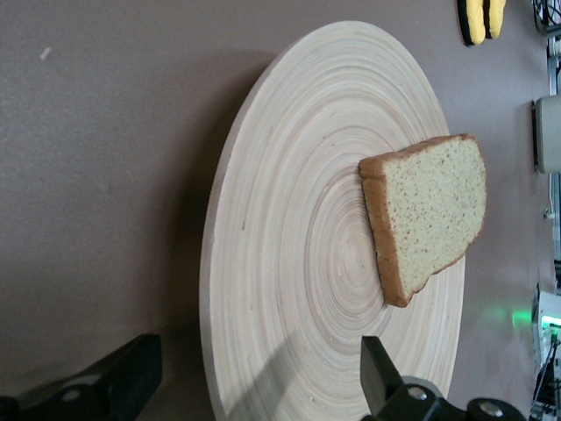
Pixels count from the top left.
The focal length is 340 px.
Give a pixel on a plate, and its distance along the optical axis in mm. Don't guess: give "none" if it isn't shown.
(298, 219), 186 mm
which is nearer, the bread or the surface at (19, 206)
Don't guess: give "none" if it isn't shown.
the surface at (19, 206)
